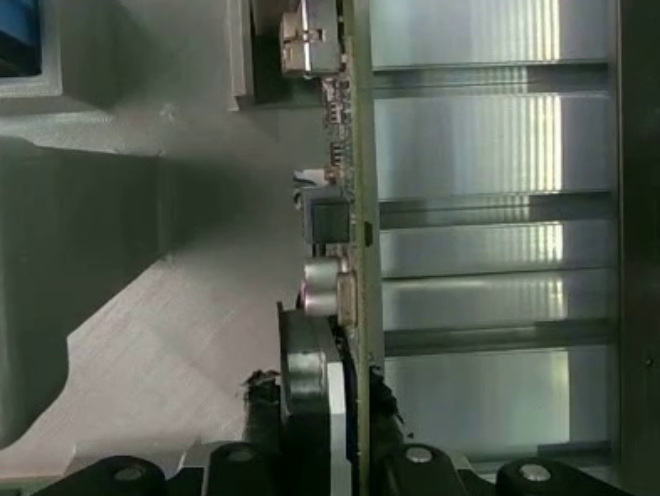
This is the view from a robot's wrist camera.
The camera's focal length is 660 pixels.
Prompt: Need depth of the surface at 217,417 from the camera. In m, please.
Response: 0.199

Prompt: Need depth of the surface at 464,244 from the camera. In m, please.
Response: 0.204

Prompt: Need depth of the surface at 188,321 from the camera. In m, please.
Response: 0.195

Prompt: Need depth of the surface at 513,78 from the camera. In m, please.
Response: 0.199

